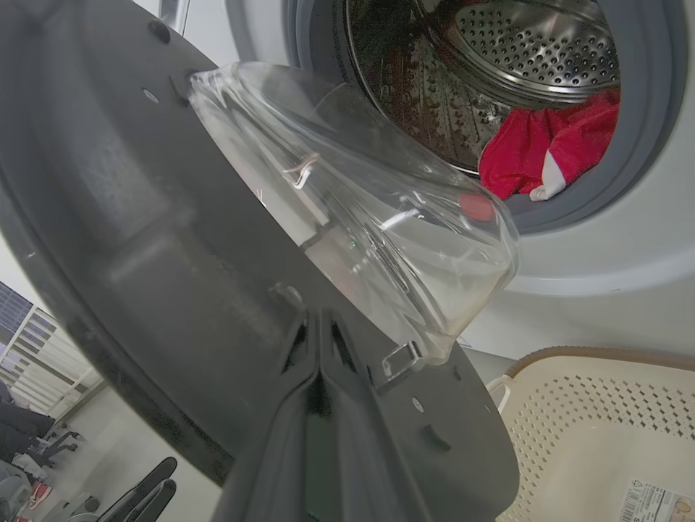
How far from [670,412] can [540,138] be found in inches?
12.76

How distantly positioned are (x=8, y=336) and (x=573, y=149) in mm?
2719

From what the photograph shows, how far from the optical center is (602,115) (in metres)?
0.34

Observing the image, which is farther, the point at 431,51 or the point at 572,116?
the point at 431,51

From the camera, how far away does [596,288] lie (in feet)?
1.20

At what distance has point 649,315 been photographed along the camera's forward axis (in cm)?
34.6

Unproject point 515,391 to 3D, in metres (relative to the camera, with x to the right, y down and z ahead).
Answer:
(0.207, 0.162, 0.463)

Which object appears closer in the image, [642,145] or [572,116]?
[642,145]

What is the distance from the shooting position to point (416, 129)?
521mm

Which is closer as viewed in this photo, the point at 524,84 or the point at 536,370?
the point at 536,370

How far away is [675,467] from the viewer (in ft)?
1.32

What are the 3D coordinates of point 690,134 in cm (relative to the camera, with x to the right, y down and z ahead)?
(20.7, -7.7, 22.9)

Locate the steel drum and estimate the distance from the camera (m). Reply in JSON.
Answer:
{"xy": [496, 58], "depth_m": 0.549}

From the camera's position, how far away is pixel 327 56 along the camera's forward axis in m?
0.38

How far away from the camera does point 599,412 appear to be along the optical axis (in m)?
0.47

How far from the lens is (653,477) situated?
408mm

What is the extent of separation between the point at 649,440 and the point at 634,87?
41.4cm

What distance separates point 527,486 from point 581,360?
17.2 cm
